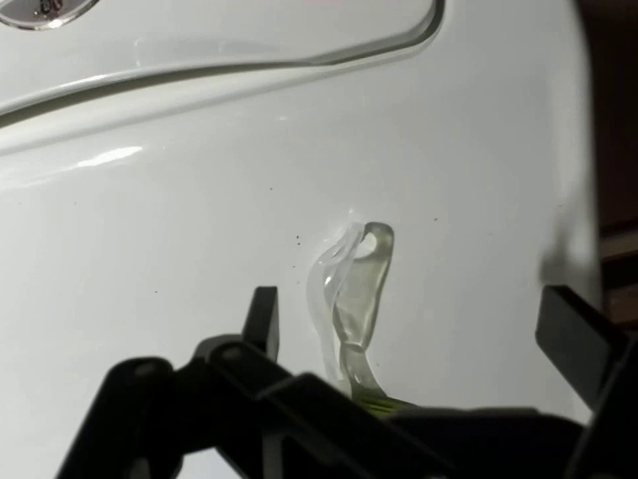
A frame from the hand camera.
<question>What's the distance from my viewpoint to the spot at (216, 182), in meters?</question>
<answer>About 0.33 meters</answer>
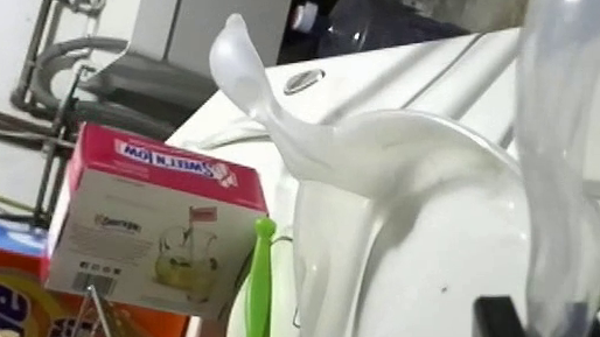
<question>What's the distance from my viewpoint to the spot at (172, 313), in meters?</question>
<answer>About 0.78 meters</answer>
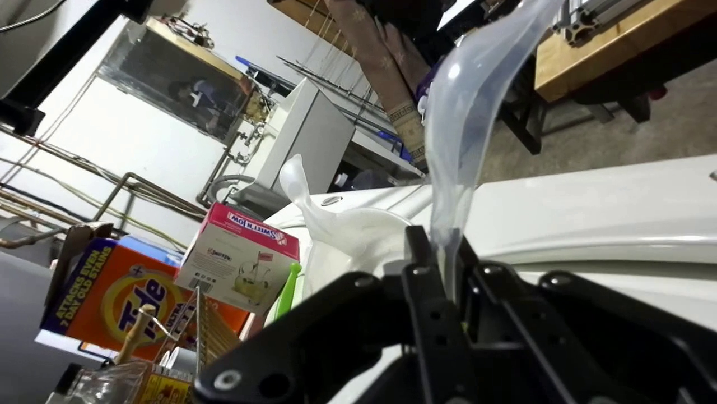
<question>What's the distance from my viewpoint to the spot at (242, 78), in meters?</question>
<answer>About 2.25 meters</answer>
